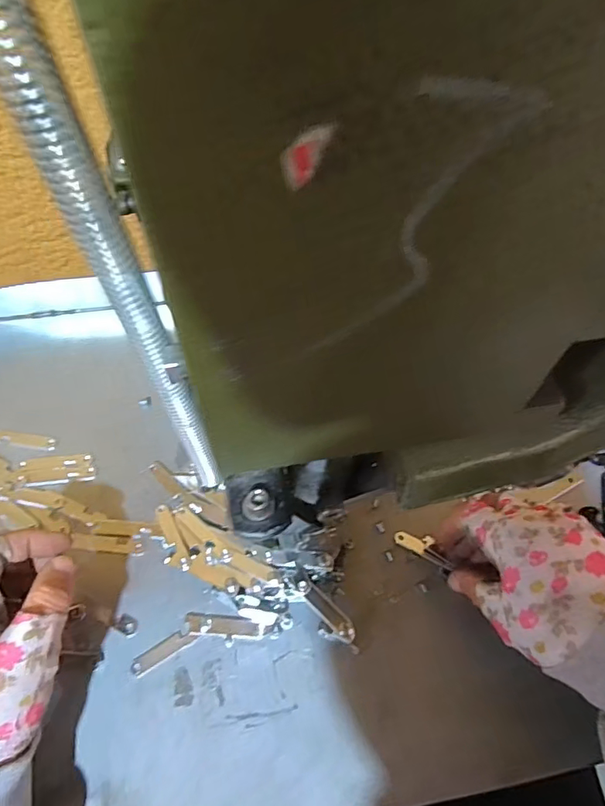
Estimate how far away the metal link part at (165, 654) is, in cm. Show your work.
Edges: (132, 674), (194, 634)
Physical size ≈ 4.6 cm
Size in the image = √((194 − 132)² + (674 − 634)²) = 74 px
Focal length ≈ 500 px
Depth = focal length × physical size ÷ size in the image = 500 × 4.6 ÷ 74 = 31.1 cm
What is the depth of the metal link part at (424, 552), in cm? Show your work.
Edges: (395, 533), (454, 565)
Physical size ≈ 4.7 cm
Size in the image = √((454 − 395)² + (565 − 533)²) = 67 px
Depth = focal length × physical size ÷ size in the image = 500 × 4.7 ÷ 67 = 35.1 cm
